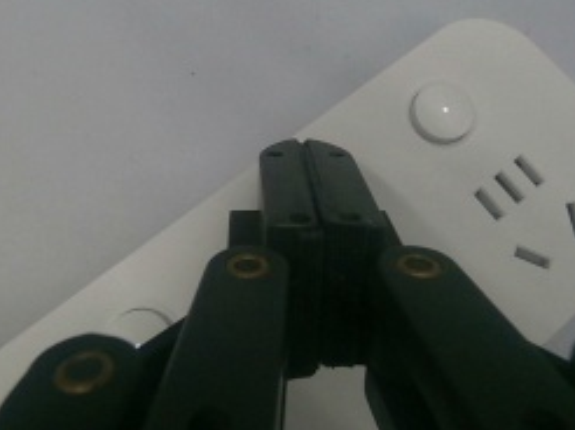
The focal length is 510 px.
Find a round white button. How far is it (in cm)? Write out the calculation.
Position in the image: (442, 111)
Edge pixels: (410, 114), (475, 114)
Apparent span = 475 - 410 = 65 px
Actual span ≈ 1.5 cm
Depth = focal length · actual span / apparent span = 510 · 1.5 / 65 = 11.8 cm
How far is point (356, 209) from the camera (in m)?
0.077
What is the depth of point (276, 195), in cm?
8.2
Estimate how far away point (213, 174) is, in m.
0.141
